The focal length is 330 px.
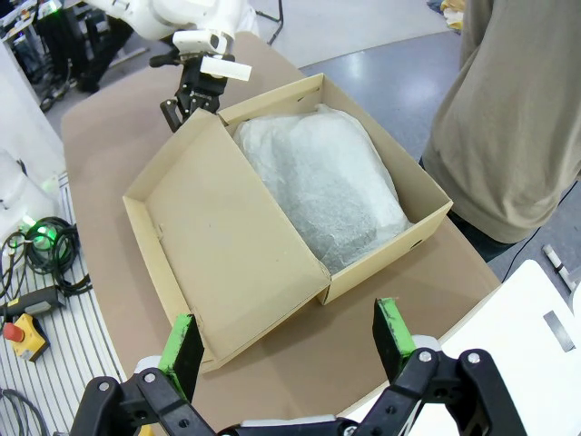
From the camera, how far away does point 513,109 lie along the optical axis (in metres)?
0.360

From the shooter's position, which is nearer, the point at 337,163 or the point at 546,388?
the point at 546,388

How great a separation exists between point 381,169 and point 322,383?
0.319m

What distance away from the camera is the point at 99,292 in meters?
0.530

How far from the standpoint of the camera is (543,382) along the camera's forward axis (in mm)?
282

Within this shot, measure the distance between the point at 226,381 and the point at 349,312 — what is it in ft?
0.659

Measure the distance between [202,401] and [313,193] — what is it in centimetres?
34.8

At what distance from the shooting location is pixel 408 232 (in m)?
0.387

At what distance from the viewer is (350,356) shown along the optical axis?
42.5 cm

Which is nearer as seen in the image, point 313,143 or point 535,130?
point 535,130

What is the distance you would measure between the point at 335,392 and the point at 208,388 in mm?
178

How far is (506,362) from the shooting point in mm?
297

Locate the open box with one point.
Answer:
(227, 245)

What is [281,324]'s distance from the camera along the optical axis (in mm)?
463

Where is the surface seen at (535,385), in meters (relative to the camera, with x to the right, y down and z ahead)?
(0.301, 0.189, 0.284)

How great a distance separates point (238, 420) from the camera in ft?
1.313

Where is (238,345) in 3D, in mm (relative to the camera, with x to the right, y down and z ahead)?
(-62, 154, 414)
